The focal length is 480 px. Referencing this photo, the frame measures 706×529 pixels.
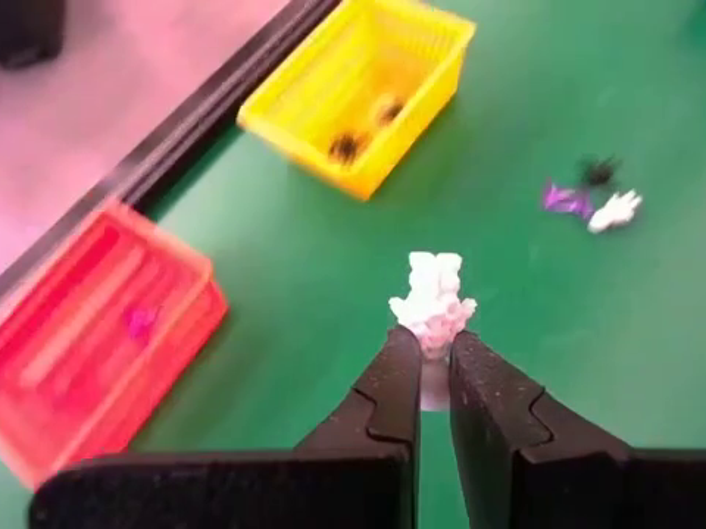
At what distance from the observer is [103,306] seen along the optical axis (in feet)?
1.216

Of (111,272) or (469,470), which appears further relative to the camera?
(111,272)

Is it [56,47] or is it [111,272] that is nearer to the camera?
[111,272]

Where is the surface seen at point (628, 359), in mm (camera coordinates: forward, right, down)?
(275, 168, 58)

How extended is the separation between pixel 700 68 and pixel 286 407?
399 mm

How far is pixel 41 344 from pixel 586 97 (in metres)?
0.443

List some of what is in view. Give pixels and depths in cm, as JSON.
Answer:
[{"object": "white trinket", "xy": [431, 299], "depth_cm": 10.6}]

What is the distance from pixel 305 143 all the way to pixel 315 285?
0.412ft

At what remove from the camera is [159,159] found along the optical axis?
415 mm

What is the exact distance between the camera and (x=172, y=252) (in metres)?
0.321

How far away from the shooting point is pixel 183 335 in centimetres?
31.7

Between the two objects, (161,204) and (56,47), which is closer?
(161,204)

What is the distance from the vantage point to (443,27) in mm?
351

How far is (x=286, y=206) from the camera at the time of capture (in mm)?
383

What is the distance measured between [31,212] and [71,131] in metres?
0.341

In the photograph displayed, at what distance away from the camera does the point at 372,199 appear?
0.367m

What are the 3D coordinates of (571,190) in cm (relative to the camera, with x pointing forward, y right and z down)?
(33.0, 15.7, -5.3)

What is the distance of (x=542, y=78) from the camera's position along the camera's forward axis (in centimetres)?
37.7
